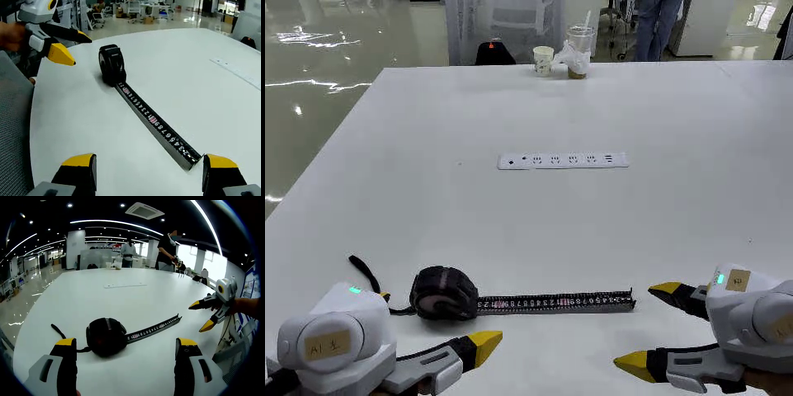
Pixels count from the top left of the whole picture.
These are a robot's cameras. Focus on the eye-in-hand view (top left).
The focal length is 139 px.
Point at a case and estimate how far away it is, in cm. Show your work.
Pixel: (112, 64)
Edge pixels: (108, 44), (115, 83)
Size in the image = √((115 - 108)² + (83 - 44)²) = 40 px
Actual size ≈ 9.2 cm
Distance = focal length × actual size / size in the image = 139 × 9.2 / 40 = 32.0 cm
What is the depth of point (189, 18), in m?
4.519
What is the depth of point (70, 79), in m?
0.340
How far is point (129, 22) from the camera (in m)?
4.268
